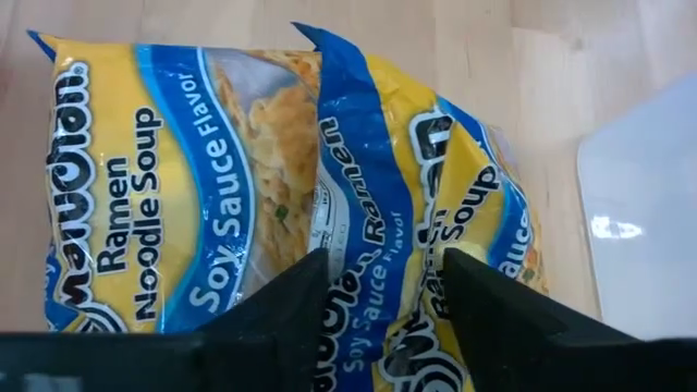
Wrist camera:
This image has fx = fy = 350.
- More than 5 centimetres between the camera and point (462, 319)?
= yes
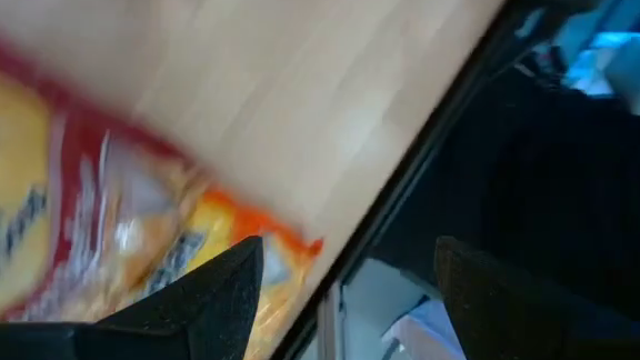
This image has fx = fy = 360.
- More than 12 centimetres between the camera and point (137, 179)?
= yes
